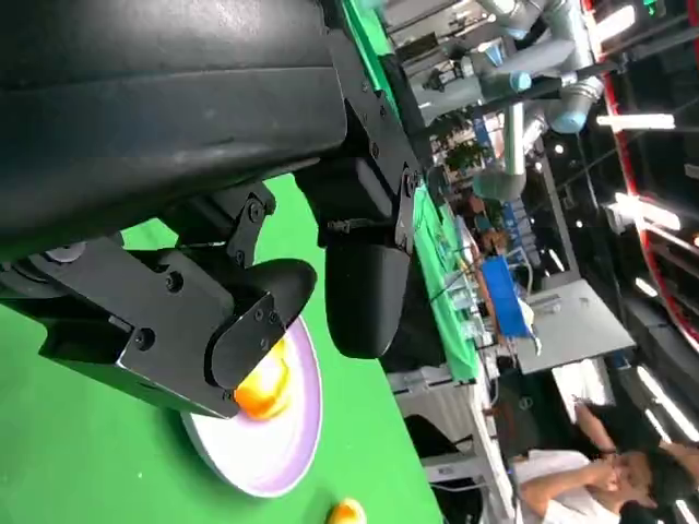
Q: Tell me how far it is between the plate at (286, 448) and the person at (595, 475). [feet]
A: ~4.3 feet
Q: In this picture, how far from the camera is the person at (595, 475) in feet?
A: ~4.3 feet
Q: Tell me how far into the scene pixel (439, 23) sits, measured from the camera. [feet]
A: ~12.2 feet
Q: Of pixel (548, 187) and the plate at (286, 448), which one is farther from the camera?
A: pixel (548, 187)
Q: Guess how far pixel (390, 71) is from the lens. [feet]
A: ~4.0 feet
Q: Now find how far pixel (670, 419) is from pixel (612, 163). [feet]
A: ~10.2 feet
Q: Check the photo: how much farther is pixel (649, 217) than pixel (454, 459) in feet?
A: ~12.6 feet
